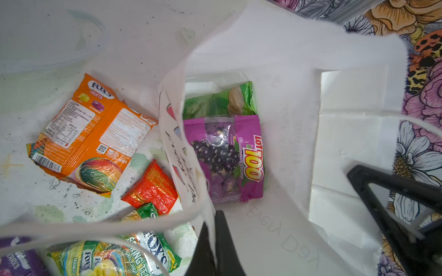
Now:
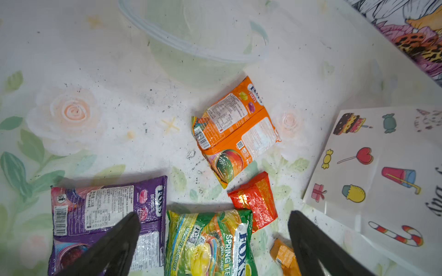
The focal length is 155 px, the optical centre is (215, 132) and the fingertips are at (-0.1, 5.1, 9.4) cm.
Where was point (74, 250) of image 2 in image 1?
out of view
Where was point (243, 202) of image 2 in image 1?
[139, 199]
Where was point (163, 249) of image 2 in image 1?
out of view
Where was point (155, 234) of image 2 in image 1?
out of view
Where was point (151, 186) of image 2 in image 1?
[4, 245]
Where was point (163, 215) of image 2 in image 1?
[33, 265]
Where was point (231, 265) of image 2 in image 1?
[145, 262]
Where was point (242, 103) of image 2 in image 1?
[83, 106]
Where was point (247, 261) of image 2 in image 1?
[165, 248]
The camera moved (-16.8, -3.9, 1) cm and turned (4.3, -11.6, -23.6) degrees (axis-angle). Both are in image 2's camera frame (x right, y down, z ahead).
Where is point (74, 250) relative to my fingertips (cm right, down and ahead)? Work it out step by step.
In image 1: out of view, so can't triangulate
Depth by eye ≈ 20.6 cm
Right of the camera ≈ -18.8 cm
Down from the camera ≈ 14.6 cm
From the fingertips = (right, down, depth) - fingertips = (-18.8, 14.6, 20.6) - (-0.1, 5.1, 9.4) = (-18.7, 9.5, 11.2) cm
Between the fingers? no
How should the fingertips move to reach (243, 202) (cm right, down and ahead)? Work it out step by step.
In image 1: (139, 199)
Lens distortion: small
With the camera's turn undone = (139, 199) rotated by (-4.3, 11.6, 23.6) degrees = (152, 178)
Shift in x = 152 - 243 = -91 px
Pixels from centre = 152 - 215 = -63 px
Depth = (focal length * move right - pixels from centre * move ahead) / shift = (155 * (-16.8) - (-63) * 1) / (-91) = (-2604 - (-63)) / (-91) = -2541 / (-91) = 27.9 cm
Right of the camera ≈ 5.0 cm
Down from the camera ≈ 11.8 cm
From the fingertips = (right, down, depth) - fingertips = (5.0, 11.8, 27.9) - (-0.1, 5.1, 9.4) = (5.1, 6.7, 18.5) cm
Between the fingers? no
